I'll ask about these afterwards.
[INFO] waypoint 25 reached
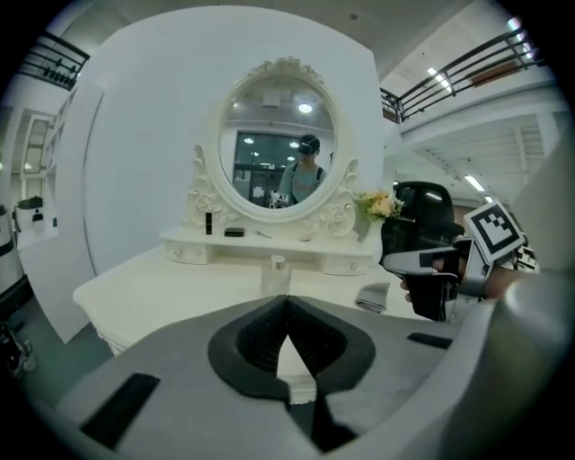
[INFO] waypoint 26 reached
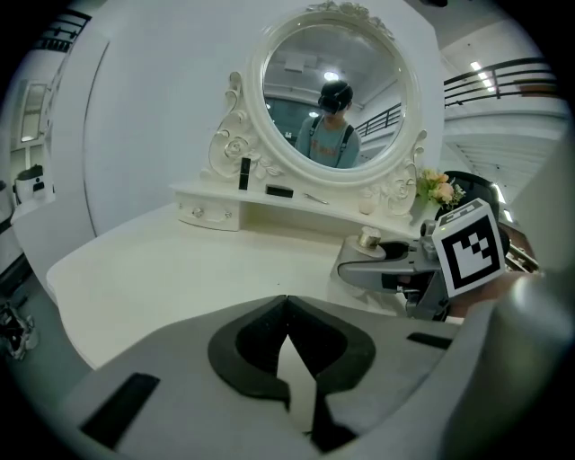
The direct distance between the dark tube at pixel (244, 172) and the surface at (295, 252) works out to 0.203 m.
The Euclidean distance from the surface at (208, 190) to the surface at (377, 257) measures 0.318 m.
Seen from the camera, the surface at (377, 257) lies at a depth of 0.159 m.
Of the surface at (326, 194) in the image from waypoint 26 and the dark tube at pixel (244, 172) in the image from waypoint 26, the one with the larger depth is the surface at (326, 194) in the image from waypoint 26.
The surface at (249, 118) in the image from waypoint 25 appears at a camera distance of 0.432 m.
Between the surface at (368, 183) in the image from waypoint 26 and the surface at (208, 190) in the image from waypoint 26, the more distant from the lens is the surface at (368, 183) in the image from waypoint 26.
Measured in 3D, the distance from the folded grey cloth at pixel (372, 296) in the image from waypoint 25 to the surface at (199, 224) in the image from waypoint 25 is 0.581 m.
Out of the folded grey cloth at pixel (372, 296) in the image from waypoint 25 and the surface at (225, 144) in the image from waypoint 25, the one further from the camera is the surface at (225, 144) in the image from waypoint 25.
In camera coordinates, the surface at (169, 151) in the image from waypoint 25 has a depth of 0.407 m.
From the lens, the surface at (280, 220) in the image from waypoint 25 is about 0.465 m away.
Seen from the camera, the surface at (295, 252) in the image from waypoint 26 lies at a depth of 0.264 m.
